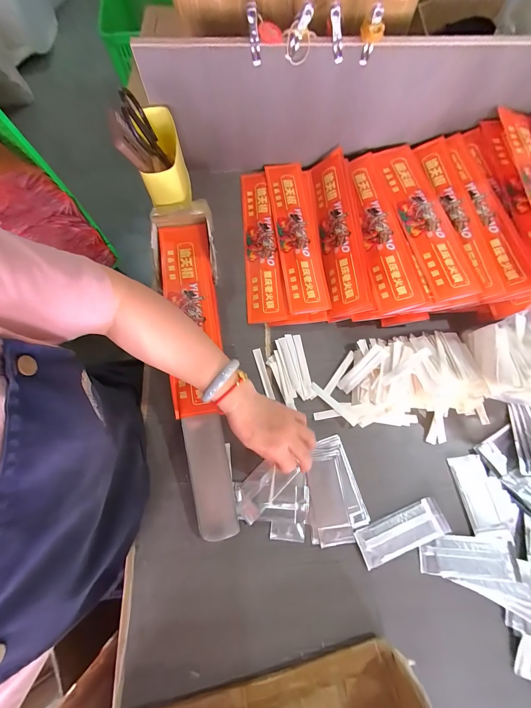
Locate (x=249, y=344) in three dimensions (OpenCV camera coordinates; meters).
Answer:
(-0.027, -0.017, 0.489)

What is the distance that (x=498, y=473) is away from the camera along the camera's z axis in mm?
424

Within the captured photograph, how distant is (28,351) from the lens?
0.218 m

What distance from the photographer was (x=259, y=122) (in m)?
0.580

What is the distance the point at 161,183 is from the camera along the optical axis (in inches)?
18.23

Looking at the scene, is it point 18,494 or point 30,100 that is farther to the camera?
point 30,100

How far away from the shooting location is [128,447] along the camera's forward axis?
34.8 centimetres

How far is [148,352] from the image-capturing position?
34.1cm

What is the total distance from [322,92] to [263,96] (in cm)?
10.2

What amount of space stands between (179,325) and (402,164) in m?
0.519

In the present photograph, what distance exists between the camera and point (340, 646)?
14.20 inches

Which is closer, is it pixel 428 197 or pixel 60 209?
pixel 428 197

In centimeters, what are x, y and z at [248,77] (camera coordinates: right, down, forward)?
(-2.7, -45.7, 46.7)

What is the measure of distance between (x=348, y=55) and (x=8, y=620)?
0.734 meters

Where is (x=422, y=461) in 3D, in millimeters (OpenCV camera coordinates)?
(241, 165, 435)

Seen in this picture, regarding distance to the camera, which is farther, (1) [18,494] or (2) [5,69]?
(2) [5,69]

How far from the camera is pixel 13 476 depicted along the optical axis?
0.191m

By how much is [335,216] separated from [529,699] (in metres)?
0.725

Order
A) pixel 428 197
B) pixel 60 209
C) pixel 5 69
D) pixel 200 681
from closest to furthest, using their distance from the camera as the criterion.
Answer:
1. pixel 200 681
2. pixel 428 197
3. pixel 60 209
4. pixel 5 69

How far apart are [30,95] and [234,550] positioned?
8.732 ft

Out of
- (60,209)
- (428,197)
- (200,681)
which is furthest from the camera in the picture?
(60,209)

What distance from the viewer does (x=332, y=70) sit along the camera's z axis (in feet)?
1.479

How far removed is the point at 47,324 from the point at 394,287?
0.458m
